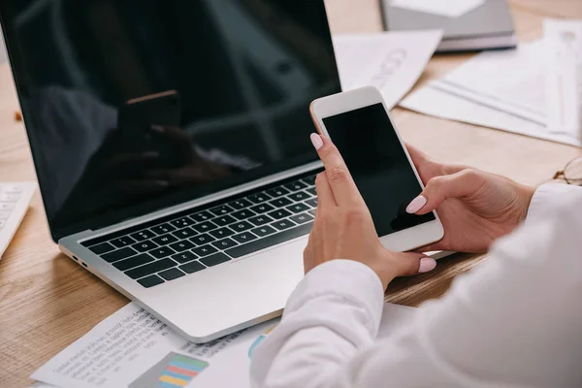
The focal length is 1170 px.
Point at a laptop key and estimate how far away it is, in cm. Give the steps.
Position in the image: (270, 241)
Opposite edges: (228, 254), (312, 225)
Apparent size = √((312 - 228)² + (254 - 225)²) = 89 px
True size ≈ 7.8 cm
Depth = focal length · true size / apparent size = 1170 · 7.8 / 89 = 102.5 cm
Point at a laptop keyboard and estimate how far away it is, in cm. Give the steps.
Position in the image: (210, 233)
Opposite edges: (105, 260), (316, 202)
Apparent size = √((316 - 105)² + (260 - 202)²) = 219 px
True size ≈ 19.4 cm
Depth = focal length · true size / apparent size = 1170 · 19.4 / 219 = 103.6 cm
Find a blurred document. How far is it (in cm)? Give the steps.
Position in the image: (385, 60)
Opposite edges: (338, 67), (434, 51)
Apparent size = √((434 - 338)² + (67 - 51)²) = 97 px
True size ≈ 11.5 cm
Depth = focal length · true size / apparent size = 1170 · 11.5 / 97 = 138.7 cm
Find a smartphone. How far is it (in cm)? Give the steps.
Position in the image: (376, 166)
Opposite edges: (339, 94), (421, 245)
Apparent size = √((421 - 339)² + (245 - 94)²) = 172 px
True size ≈ 14.5 cm
Depth = focal length · true size / apparent size = 1170 · 14.5 / 172 = 98.6 cm
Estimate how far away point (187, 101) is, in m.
1.08
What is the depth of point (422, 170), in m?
1.03
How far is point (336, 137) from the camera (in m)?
0.99
